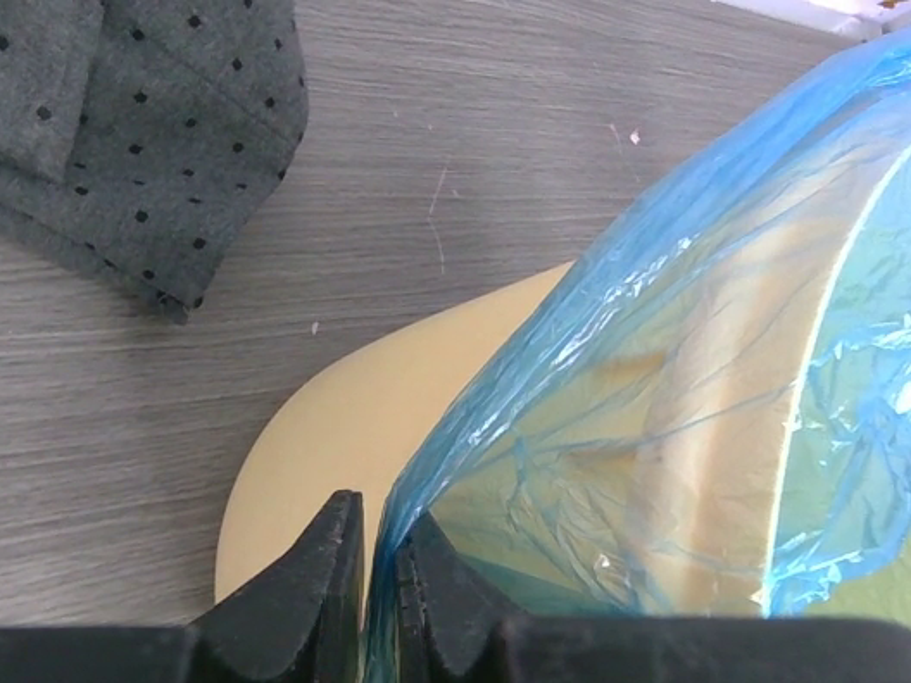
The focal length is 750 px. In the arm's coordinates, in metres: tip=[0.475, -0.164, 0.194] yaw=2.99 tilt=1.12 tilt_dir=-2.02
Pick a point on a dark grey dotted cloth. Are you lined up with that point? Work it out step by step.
Dark grey dotted cloth: at (94, 119)
Going straight down, the gripper lands at: (373, 507)
Gap right in the image ~ -0.039 m
Gap up in the image ~ 0.141 m
Image right, in the arm's axes = (cos(yaw), sin(yaw)) = (cos(2.99), sin(2.99)) = (-0.989, 0.151)
Image up, in the arm's axes = (-sin(yaw), cos(yaw)) = (-0.151, -0.989)
Move = gap right * image right + gap up * image up = -0.039 * (-0.989, 0.151) + 0.141 * (-0.151, -0.989) = (0.017, -0.145) m
New position = tip + move = (0.475, -0.164) + (0.017, -0.145) = (0.492, -0.309) m
Length of the move = sqrt(0.017**2 + (-0.145)**2) = 0.146 m
Lined up (within 0.02 m)? 0.146 >= 0.02, so no
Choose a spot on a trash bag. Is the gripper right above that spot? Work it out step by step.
Trash bag: at (780, 423)
Going straight down, the gripper lands at: (373, 507)
Gap right in the image ~ 0.020 m
Gap up in the image ~ 0.009 m
Image right, in the arm's axes = (cos(yaw), sin(yaw)) = (cos(2.99), sin(2.99)) = (-0.989, 0.151)
Image up, in the arm's axes = (-sin(yaw), cos(yaw)) = (-0.151, -0.989)
Move = gap right * image right + gap up * image up = 0.020 * (-0.989, 0.151) + 0.009 * (-0.151, -0.989) = (-0.021, -0.006) m
New position = tip + move = (0.475, -0.164) + (-0.021, -0.006) = (0.454, -0.170) m
Length of the move = sqrt((-0.021)**2 + (-0.006)**2) = 0.022 m
Lined up (within 0.02 m)? 0.022 >= 0.02, so no
